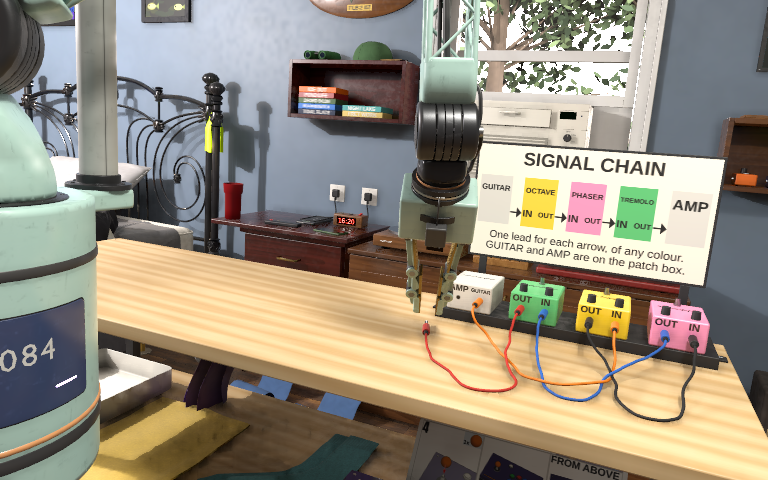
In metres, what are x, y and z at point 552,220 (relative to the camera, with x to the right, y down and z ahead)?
(0.352, -0.041, 1.189)

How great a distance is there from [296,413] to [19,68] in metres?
1.09

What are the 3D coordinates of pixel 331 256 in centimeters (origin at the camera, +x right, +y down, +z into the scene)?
(-22.5, 7.1, 243.9)

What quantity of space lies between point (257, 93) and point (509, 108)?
1.36m

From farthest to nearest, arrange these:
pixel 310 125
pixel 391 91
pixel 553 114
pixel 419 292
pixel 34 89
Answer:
1. pixel 34 89
2. pixel 310 125
3. pixel 391 91
4. pixel 553 114
5. pixel 419 292

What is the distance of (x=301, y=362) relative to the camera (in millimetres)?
883

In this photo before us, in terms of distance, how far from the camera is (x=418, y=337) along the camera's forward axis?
103.3 centimetres

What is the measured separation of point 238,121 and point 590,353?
98.97 inches

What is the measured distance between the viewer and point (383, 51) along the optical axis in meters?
2.56

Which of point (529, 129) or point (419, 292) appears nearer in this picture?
point (419, 292)

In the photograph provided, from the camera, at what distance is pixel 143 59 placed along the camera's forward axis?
328.2cm

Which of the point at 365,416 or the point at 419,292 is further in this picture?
the point at 365,416

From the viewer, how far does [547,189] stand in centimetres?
118.4

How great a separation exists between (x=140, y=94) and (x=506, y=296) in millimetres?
2485

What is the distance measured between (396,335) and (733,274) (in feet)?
5.98

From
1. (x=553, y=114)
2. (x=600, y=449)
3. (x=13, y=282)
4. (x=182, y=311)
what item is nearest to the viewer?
(x=13, y=282)

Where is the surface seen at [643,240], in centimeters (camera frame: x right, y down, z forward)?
(51.3, 0.1, 112.5)

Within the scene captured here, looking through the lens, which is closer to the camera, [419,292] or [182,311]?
[419,292]

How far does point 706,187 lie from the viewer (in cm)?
106.9

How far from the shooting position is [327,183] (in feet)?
9.56

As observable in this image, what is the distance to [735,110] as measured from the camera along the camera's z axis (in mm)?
2173

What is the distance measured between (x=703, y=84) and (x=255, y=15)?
2120 mm

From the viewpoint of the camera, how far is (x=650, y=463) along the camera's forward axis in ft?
2.22
